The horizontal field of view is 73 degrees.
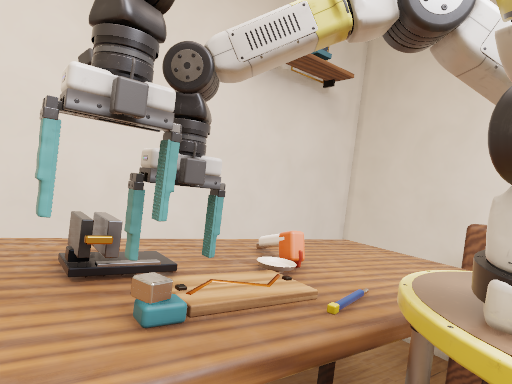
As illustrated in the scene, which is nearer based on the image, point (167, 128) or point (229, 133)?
point (167, 128)

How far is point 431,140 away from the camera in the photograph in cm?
251.4

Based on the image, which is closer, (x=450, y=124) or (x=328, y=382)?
(x=328, y=382)

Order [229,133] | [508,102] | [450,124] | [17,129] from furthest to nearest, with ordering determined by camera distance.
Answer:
[450,124] > [229,133] > [17,129] > [508,102]

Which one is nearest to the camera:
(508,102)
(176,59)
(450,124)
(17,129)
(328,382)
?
(508,102)

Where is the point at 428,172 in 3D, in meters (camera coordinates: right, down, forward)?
(1.249, -0.141, 2.512)

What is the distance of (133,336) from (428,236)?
244.3 centimetres

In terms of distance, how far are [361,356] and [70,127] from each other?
2157 millimetres

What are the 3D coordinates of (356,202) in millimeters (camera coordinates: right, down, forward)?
(864, 90, 2982)

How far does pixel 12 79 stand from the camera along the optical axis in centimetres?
156.0

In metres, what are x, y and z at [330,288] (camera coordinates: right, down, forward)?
(0.179, 0.232, 0.833)

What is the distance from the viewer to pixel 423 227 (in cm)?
250.6

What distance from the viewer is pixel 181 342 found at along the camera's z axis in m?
0.471

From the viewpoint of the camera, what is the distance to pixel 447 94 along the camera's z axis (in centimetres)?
245.2

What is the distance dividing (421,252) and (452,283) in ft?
7.247

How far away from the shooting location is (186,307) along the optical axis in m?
0.530

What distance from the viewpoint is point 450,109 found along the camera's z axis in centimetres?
242.7

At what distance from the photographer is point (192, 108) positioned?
0.480m

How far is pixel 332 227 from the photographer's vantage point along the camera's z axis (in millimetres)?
2974

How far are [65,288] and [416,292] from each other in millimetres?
571

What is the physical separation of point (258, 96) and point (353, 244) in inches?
49.10

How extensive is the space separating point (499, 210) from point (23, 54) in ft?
6.229

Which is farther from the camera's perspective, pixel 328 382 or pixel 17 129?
pixel 328 382
